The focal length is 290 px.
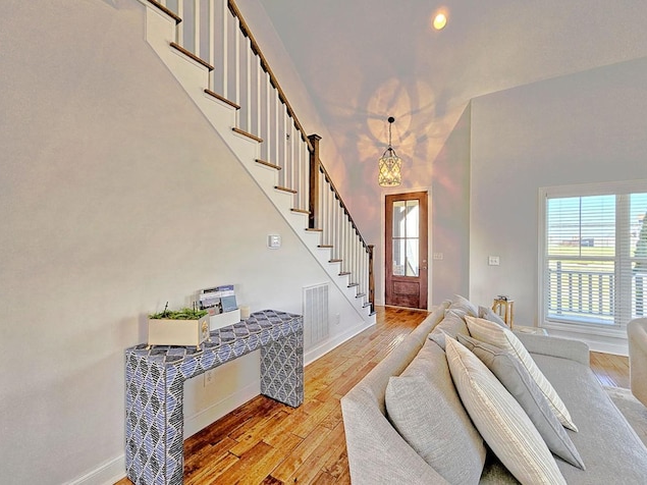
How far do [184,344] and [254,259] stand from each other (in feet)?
3.18

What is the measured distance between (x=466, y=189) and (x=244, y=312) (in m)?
4.22

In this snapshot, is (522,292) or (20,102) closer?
(20,102)

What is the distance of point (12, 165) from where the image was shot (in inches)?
50.8

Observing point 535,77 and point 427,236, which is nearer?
point 535,77

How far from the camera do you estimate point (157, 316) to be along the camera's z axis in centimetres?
169

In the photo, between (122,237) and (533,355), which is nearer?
(122,237)

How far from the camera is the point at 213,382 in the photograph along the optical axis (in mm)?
2151

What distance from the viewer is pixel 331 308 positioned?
11.7ft

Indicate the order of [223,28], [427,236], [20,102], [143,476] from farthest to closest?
1. [427,236]
2. [223,28]
3. [143,476]
4. [20,102]

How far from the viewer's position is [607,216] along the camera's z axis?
3.38 m

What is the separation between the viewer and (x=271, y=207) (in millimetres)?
2618

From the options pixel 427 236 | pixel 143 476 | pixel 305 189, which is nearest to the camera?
pixel 143 476

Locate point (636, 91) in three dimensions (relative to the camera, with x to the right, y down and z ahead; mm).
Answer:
(3464, -1675, 3235)

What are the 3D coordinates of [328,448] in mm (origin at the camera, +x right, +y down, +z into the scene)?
(33, 1341, 1893)

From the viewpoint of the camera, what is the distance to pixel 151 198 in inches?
69.9

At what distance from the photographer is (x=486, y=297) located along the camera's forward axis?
13.4ft

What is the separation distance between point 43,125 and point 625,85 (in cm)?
522

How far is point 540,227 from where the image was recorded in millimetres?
3737

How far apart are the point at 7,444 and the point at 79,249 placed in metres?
0.90

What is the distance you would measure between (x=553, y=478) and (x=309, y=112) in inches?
202

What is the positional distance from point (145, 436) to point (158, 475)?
200 mm

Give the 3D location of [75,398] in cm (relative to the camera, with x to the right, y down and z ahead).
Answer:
(-126, 80, 148)
